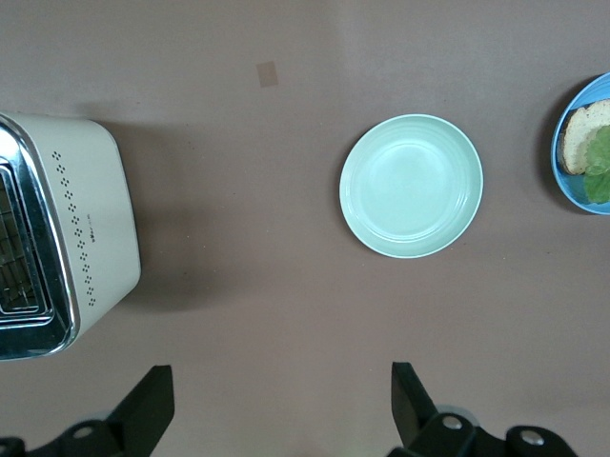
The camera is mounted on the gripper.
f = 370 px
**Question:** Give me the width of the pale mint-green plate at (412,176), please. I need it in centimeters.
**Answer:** 20.0 cm

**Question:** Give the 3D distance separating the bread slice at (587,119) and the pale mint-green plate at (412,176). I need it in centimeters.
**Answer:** 24.7 cm

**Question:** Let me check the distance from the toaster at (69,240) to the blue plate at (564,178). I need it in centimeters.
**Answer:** 63.3 cm

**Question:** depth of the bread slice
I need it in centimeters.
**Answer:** 49.9 cm

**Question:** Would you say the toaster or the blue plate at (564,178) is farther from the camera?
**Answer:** the blue plate

